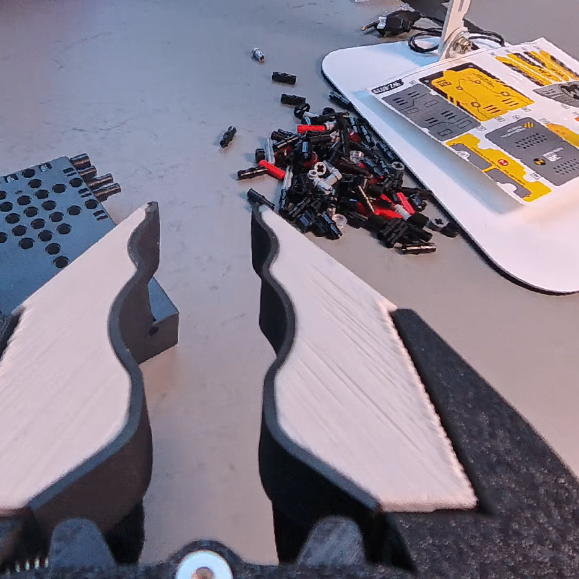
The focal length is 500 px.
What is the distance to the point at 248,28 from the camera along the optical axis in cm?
37.2

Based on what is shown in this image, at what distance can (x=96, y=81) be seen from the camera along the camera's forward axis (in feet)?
0.978

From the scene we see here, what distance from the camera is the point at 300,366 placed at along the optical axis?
0.085 meters

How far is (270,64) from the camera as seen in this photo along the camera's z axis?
0.346 m

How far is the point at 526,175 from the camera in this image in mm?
297

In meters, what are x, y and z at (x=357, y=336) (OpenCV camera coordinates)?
(0.011, 0.008, 0.093)

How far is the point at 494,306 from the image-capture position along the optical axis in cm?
25.2

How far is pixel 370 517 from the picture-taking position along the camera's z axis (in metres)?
0.067

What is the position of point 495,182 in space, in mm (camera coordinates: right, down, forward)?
(113, -61, 303)

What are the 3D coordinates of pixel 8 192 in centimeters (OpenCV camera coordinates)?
(-12.5, -4.3, 20.0)

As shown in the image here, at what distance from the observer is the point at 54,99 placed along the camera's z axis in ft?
0.915

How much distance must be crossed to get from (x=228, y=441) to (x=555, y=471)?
12.8 cm

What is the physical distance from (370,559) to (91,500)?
38 millimetres

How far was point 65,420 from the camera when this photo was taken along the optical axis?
70mm
